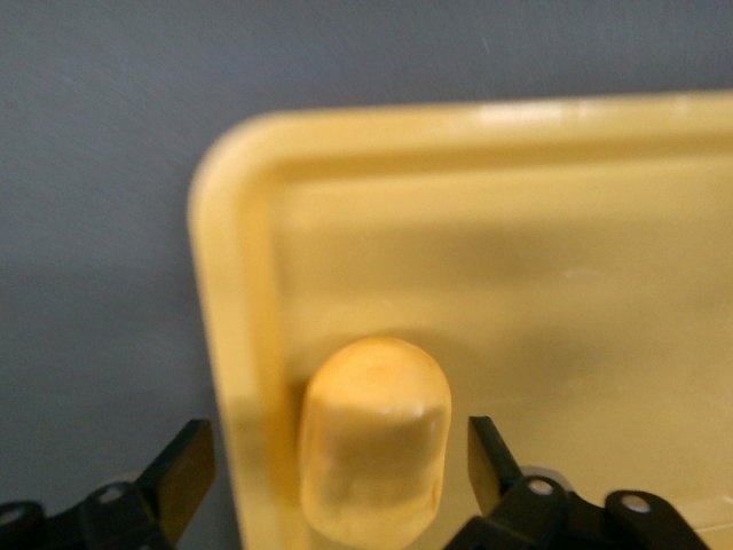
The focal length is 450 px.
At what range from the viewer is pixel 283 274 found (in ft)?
0.62

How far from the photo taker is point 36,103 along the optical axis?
0.17 meters

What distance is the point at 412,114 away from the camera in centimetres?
16.3

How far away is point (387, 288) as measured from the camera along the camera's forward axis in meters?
0.20

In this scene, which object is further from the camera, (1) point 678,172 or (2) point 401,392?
(1) point 678,172

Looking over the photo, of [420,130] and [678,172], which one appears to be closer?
[420,130]

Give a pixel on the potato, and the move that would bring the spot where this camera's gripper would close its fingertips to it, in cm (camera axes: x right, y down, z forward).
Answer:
(375,447), offset (1.2, 0.2, 0.6)

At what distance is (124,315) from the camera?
18.9cm

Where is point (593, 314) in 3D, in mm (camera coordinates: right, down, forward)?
(111, 17, 219)

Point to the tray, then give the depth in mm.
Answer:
(515,264), 207 mm

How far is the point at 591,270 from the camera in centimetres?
21.4

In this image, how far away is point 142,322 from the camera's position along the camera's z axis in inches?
7.52

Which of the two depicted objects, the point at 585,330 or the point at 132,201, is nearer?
the point at 132,201

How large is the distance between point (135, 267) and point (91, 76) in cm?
7.5

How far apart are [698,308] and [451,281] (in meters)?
0.14

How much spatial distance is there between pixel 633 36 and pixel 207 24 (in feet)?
0.59

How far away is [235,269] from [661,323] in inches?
8.28

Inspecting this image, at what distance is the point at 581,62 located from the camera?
19.3 centimetres

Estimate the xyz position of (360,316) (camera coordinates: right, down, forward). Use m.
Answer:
(-0.004, 0.017, 0.200)
